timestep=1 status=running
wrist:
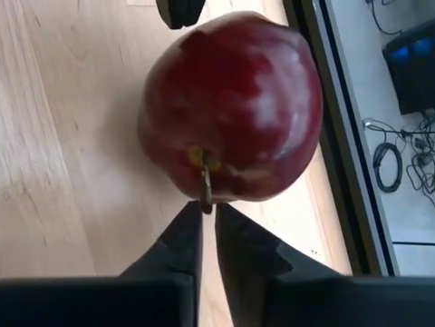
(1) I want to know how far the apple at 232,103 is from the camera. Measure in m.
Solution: 0.091 meters
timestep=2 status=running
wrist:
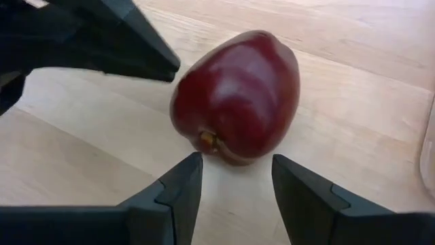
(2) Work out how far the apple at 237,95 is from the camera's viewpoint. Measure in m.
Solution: 0.109 meters
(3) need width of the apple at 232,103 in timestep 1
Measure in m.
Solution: 0.070 meters
